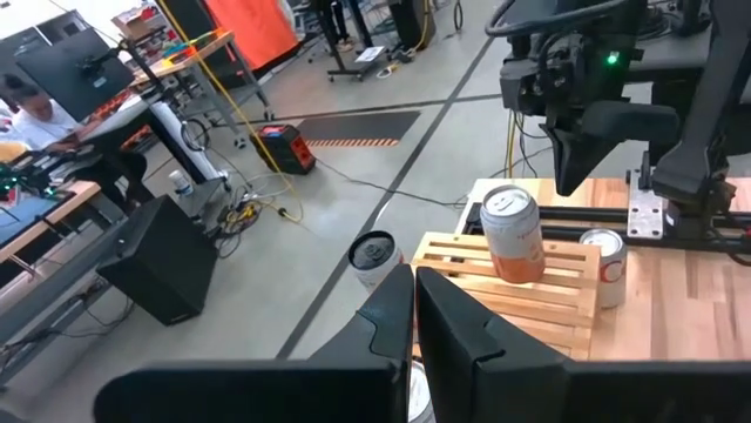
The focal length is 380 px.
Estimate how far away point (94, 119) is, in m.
2.759
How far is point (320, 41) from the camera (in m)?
5.738
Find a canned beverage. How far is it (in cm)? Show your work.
Location: (373, 254)
Endpoints: (356, 273), (392, 238)
Span in the image = √((392 − 356)² + (273 − 238)²) = 50 px
True span ≈ 5.4 cm
Distance from the camera = focal length × true span / span in the image = 380 × 5.4 / 50 = 41.0 cm
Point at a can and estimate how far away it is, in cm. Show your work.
Location: (509, 212)
Endpoints: (486, 237), (540, 231)
Span in the image = √((540 − 486)² + (237 − 231)²) = 54 px
True span ≈ 6.3 cm
Distance from the camera = focal length × true span / span in the image = 380 × 6.3 / 54 = 44.3 cm
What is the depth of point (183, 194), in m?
3.424
